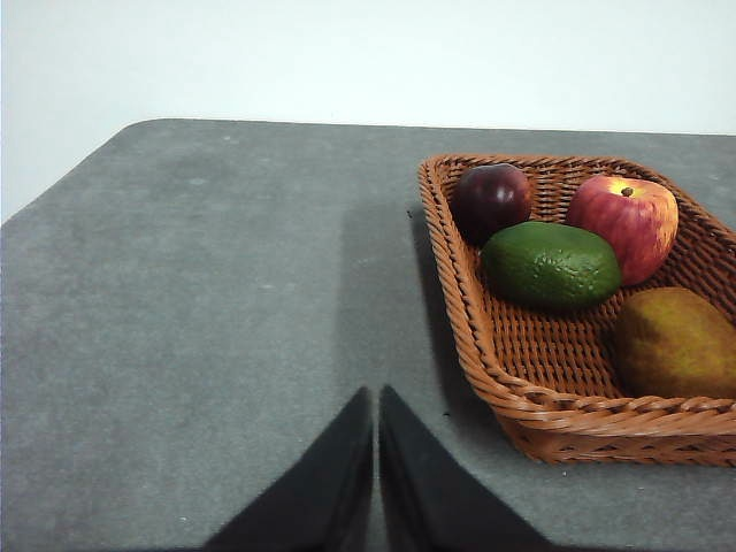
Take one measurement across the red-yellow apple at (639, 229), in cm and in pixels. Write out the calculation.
Actual size ≈ 7.1 cm
Opposite edges: (593, 177), (665, 259)
Size in the image = √((665 − 593)² + (259 − 177)²) = 109 px
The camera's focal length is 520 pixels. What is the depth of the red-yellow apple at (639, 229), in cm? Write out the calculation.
Depth = focal length × actual size ÷ size in the image = 520 × 7.1 ÷ 109 = 33.9 cm
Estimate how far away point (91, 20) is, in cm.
61.2
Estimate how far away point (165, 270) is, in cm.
37.8
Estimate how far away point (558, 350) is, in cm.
30.7
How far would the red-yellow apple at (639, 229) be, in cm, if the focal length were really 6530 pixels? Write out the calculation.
Depth = focal length × actual size ÷ size in the image = 6530 × 7.1 ÷ 109 = 425.3 cm
